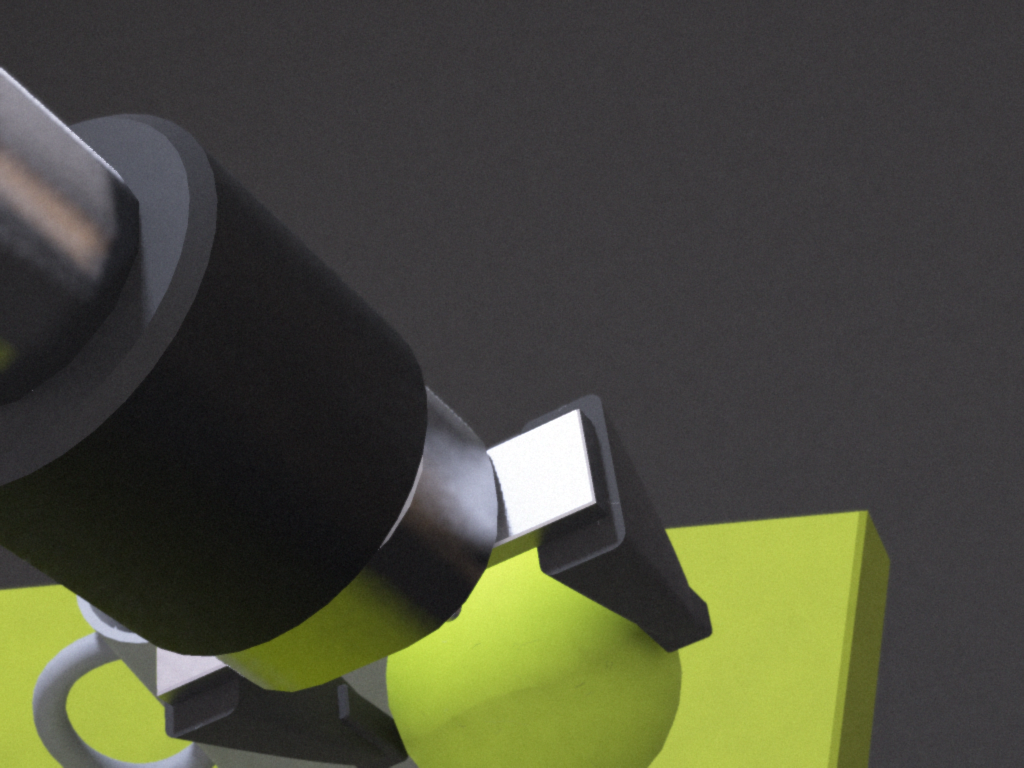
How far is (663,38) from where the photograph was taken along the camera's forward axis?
89.88 inches

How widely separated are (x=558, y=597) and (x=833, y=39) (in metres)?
1.814

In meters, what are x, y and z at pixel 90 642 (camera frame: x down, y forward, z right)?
(0.076, 0.607, -0.123)

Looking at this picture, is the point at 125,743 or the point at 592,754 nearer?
the point at 592,754

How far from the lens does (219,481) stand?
32.2 cm

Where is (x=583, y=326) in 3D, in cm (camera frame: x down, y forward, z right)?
(-5.6, 201.3, 6.9)

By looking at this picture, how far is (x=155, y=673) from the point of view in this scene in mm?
590

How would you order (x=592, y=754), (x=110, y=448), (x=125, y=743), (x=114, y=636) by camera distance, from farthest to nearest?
(x=125, y=743), (x=114, y=636), (x=592, y=754), (x=110, y=448)

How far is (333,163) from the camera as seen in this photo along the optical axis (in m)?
2.376

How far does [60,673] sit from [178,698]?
0.694 ft

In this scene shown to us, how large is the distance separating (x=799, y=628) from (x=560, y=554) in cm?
25.9

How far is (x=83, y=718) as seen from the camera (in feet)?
2.358

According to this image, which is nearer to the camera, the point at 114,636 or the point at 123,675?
the point at 114,636

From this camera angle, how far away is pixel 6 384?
0.310 meters

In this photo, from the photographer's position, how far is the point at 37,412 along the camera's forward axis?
1.014 ft

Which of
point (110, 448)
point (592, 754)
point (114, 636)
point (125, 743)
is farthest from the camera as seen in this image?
point (125, 743)

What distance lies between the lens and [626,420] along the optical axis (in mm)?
1901

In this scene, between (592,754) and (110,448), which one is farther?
(592,754)

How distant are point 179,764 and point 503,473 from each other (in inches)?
11.64

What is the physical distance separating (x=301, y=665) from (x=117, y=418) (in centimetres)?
8.5

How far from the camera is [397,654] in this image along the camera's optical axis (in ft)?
1.425

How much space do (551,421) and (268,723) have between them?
8.5 centimetres

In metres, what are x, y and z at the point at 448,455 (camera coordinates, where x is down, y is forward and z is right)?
(0.013, 0.370, -0.011)
